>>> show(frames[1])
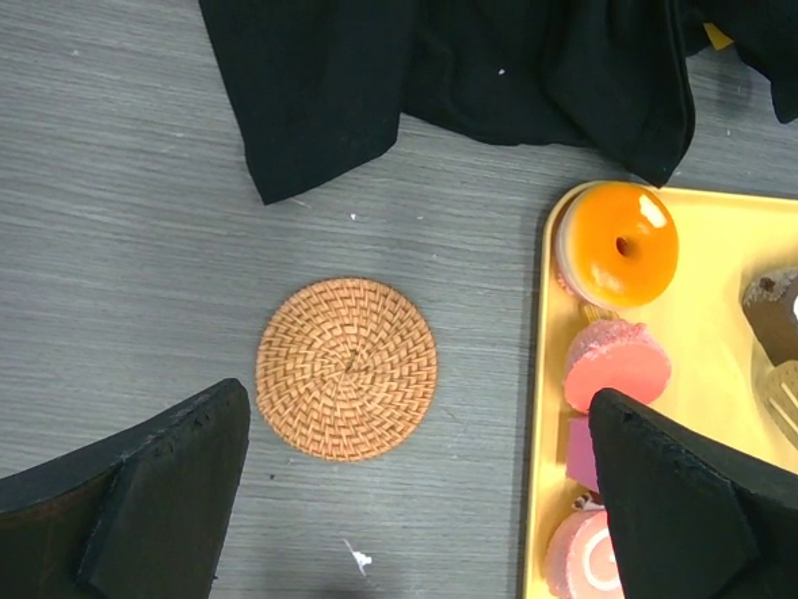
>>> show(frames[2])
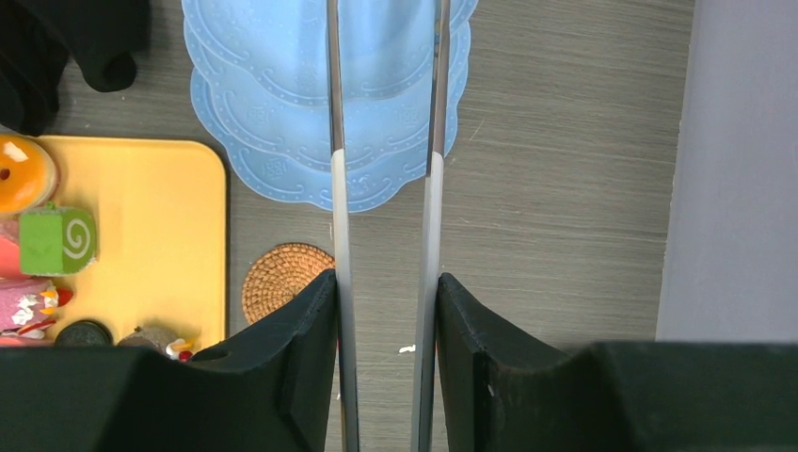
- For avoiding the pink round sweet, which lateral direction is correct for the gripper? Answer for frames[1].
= left
